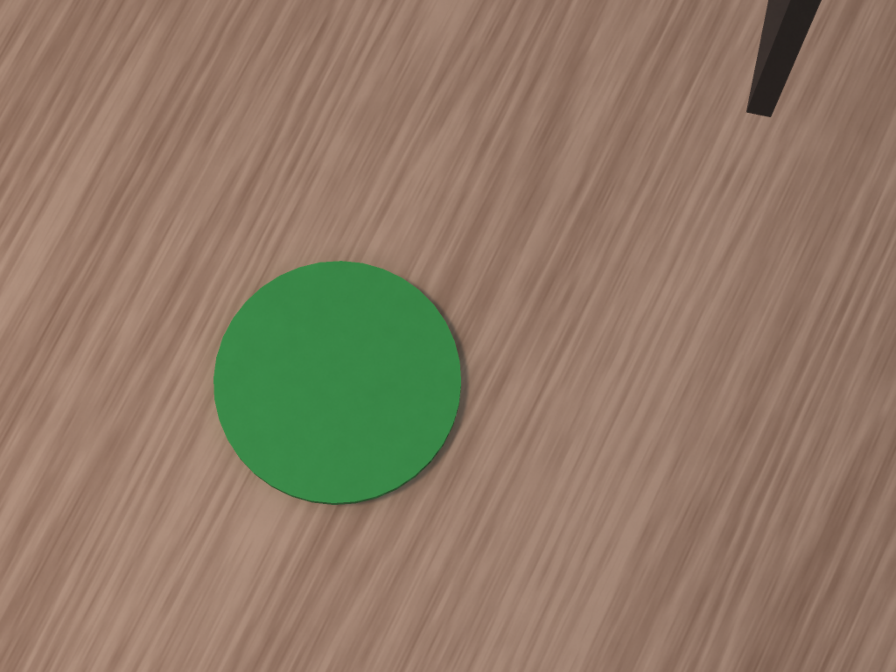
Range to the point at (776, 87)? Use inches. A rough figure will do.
That's 25 in.
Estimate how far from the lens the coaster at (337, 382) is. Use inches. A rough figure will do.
It's about 28 in away.
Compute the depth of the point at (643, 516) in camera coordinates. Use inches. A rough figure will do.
28 in from the camera.
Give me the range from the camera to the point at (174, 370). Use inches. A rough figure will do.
It's 29 in away.
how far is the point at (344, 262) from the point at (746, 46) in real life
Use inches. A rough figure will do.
Roughly 7 in.
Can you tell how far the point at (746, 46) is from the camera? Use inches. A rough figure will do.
I'd estimate 30 in.
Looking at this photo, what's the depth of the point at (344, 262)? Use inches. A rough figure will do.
Roughly 29 in from the viewpoint.
